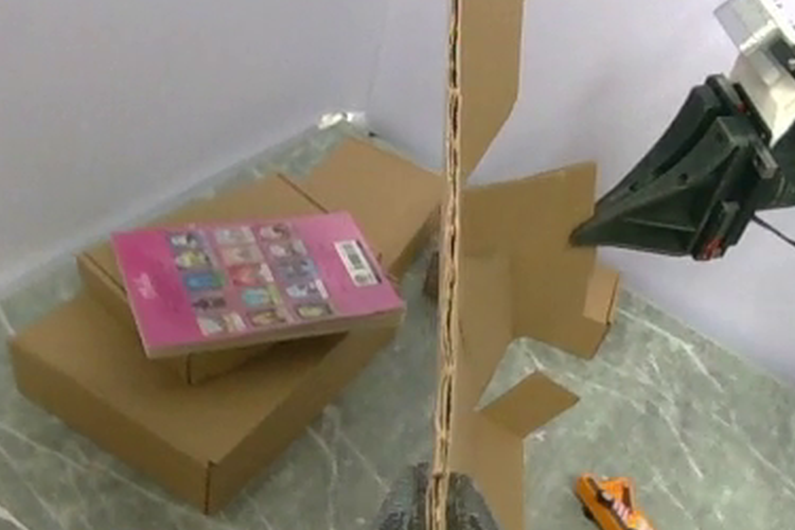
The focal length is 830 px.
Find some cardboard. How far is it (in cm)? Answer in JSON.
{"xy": [202, 439], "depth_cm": 57.6}
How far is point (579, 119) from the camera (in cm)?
89.4
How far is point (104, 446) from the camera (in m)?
0.616
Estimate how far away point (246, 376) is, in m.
0.621
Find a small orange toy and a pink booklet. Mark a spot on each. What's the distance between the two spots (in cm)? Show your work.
Small orange toy: at (607, 497), depth ≈ 68.3 cm
Pink booklet: at (244, 280), depth ≈ 63.1 cm
Offset across the image ≈ 33.3 cm
Depth offset = 68.3 − 63.1 = 5.2 cm
Straight-line distance = √(offset across the image² + depth offset²) = √(33.3² + 5.2²) = 33.7 cm
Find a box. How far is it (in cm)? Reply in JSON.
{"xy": [395, 210], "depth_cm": 84.8}
